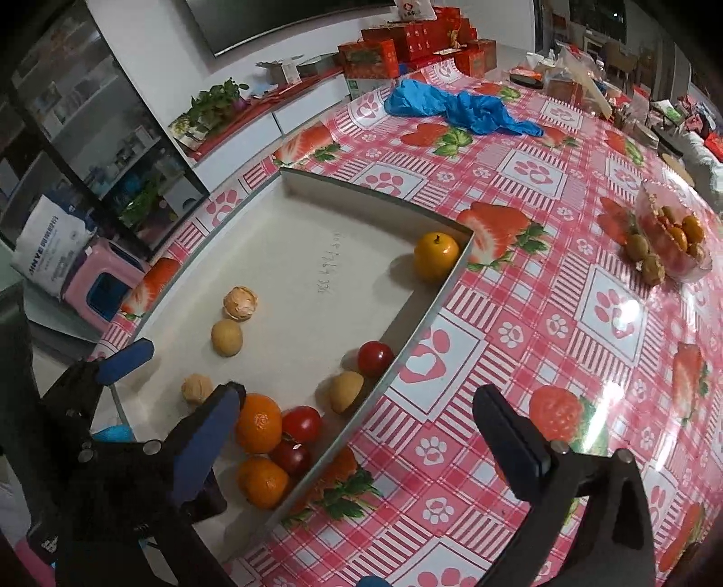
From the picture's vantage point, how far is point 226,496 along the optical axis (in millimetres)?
156

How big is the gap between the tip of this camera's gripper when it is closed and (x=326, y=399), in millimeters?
57

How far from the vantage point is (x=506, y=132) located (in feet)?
0.905

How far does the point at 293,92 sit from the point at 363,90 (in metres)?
0.509

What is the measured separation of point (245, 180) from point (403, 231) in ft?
0.608

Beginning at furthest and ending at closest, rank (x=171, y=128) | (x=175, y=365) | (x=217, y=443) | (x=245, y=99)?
(x=245, y=99) → (x=171, y=128) → (x=175, y=365) → (x=217, y=443)

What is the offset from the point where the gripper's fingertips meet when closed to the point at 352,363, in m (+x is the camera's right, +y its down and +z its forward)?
(-0.002, 0.001, 0.055)

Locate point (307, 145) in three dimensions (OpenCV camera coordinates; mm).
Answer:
(-58, -201, 296)

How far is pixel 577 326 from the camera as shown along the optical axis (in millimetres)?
158

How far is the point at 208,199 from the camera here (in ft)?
4.198

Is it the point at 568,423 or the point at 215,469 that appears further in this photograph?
the point at 215,469

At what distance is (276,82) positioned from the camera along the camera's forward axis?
129.8 centimetres

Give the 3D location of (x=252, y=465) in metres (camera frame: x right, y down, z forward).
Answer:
(-0.059, 0.092, 0.136)

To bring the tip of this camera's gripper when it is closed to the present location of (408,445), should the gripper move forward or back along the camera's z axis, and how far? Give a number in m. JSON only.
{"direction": "forward", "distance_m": 0.026}

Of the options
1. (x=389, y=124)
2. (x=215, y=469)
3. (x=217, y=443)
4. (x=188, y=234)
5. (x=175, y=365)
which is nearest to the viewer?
(x=217, y=443)

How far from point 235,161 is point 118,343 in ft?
4.573

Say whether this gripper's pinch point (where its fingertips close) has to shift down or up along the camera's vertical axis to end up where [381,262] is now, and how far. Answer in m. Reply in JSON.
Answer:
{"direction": "up", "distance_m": 0.073}

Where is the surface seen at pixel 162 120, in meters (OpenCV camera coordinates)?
(-1.056, -1.040, 0.988)

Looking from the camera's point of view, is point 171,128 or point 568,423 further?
point 171,128

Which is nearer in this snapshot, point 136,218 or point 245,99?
point 136,218

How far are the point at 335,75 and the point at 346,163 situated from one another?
1703mm

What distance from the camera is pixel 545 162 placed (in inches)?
9.38

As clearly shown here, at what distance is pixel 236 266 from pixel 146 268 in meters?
1.161

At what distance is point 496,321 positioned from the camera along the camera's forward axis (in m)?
0.177

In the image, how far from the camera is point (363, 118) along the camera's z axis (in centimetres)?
32.3

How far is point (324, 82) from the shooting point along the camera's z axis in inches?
52.00

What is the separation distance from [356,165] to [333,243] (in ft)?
0.405
